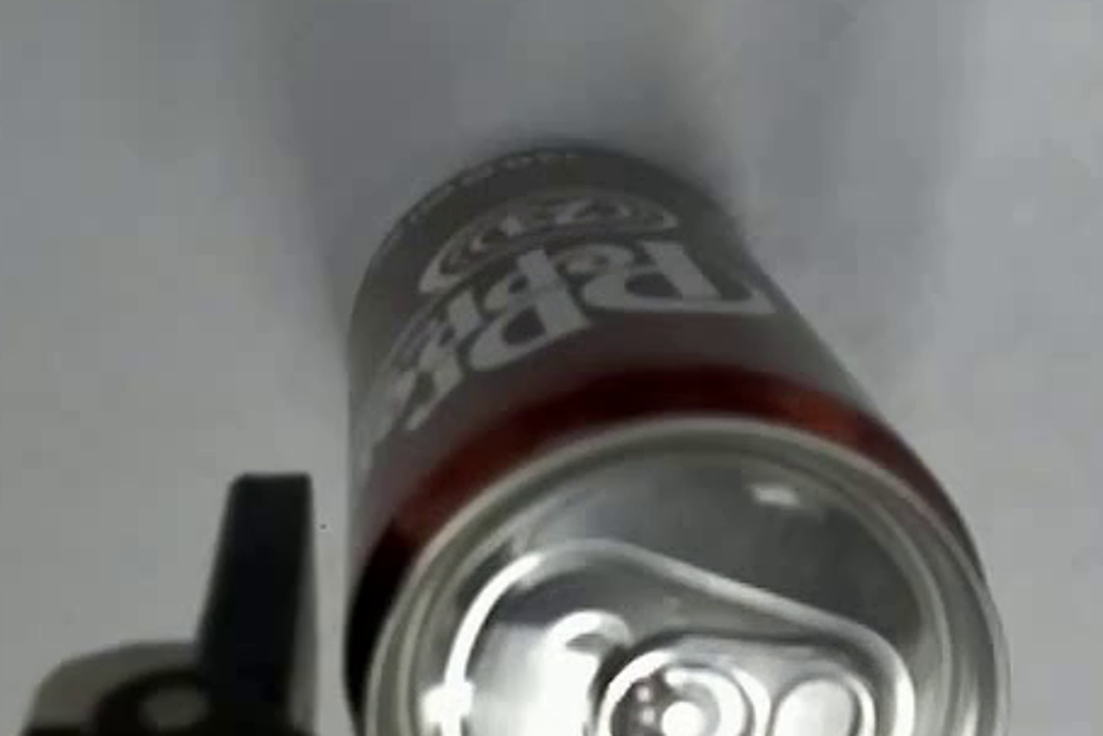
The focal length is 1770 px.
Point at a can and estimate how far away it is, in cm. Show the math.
Pixel: (676, 654)
Edge pixels: (352, 536), (972, 545)
Apparent span = √((972 - 352)² + (545 - 536)²) = 620 px
True span ≈ 5.2 cm
Distance from the camera = focal length · true span / apparent span = 1770 · 5.2 / 620 = 14.8 cm
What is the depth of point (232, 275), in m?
0.244
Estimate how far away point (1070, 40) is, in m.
0.235
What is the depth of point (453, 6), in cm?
23.3
